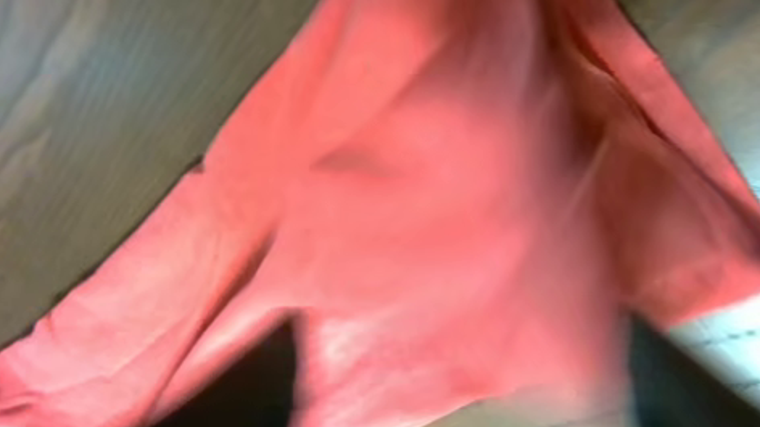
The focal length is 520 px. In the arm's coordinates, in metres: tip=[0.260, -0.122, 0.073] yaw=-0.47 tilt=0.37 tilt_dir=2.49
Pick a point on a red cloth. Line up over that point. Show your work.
Red cloth: at (466, 187)
Going straight down, the gripper lands at: (552, 179)
Error right in the image ≈ -0.030 m
Error up in the image ≈ -0.007 m
Image right, in the arm's axes = (cos(yaw), sin(yaw)) = (cos(-0.47), sin(-0.47)) = (0.892, -0.453)
Image up, in the arm's axes = (-sin(yaw), cos(yaw)) = (0.453, 0.892)
Move = error right × image right + error up × image up = -0.030 × (0.892, -0.453) + (-0.007) × (0.453, 0.892) = (-0.030, 0.007) m
Target = tip + move = (0.260, -0.122) + (-0.030, 0.007) = (0.230, -0.115) m
Distance to move = √((-0.030)² + 0.007²) = 0.031 m
Lined up to begin with (within 0.02 m)? 0.031 ≥ 0.02, so no
